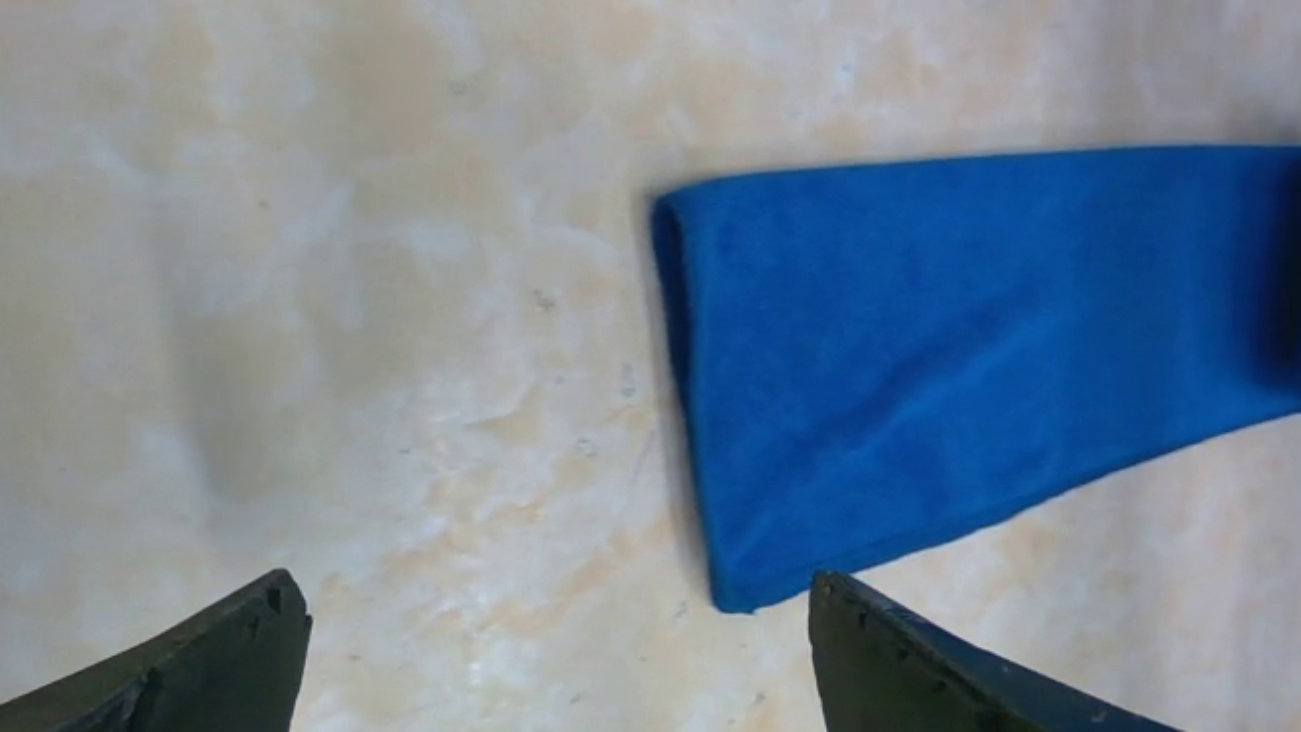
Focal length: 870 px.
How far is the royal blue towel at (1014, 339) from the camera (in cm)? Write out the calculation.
Real size ≈ 14.9 cm
Opposite edges: (987, 157), (1039, 501)
Size in pixels = √((1039 - 987)² + (501 - 157)²) = 348 px
Depth = focal length × real size / size in pixels = 870 × 14.9 / 348 = 37.2 cm
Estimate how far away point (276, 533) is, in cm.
22.6
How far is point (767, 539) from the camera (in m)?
0.304
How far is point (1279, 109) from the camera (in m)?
0.454
